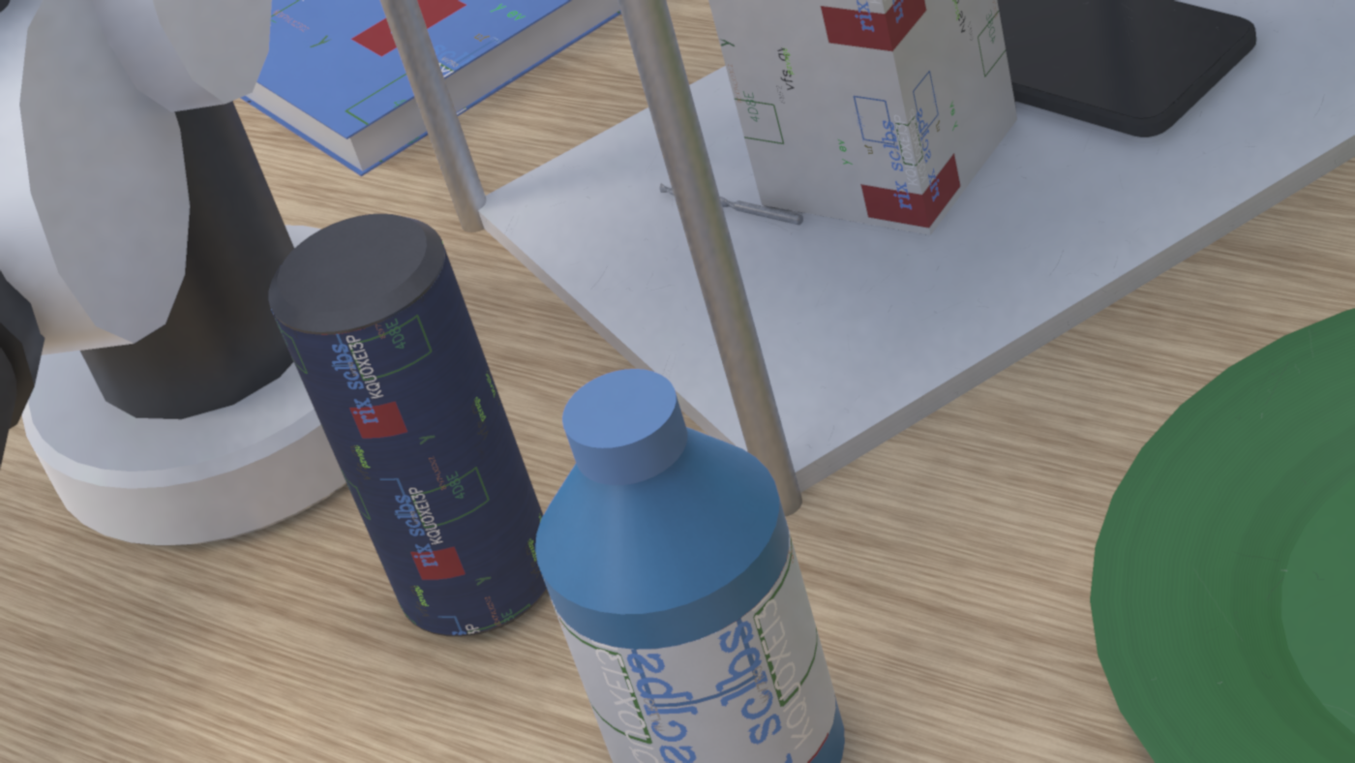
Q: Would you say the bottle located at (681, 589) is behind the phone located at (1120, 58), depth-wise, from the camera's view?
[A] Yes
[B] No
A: B
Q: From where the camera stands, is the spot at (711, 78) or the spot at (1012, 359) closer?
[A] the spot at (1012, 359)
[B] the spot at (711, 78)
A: A
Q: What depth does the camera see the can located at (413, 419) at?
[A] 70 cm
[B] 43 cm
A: A
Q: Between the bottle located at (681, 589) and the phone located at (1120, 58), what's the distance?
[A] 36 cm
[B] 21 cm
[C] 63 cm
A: A
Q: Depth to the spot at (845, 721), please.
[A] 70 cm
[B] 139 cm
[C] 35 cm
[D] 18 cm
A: A
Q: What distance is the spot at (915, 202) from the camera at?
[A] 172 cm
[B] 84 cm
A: B
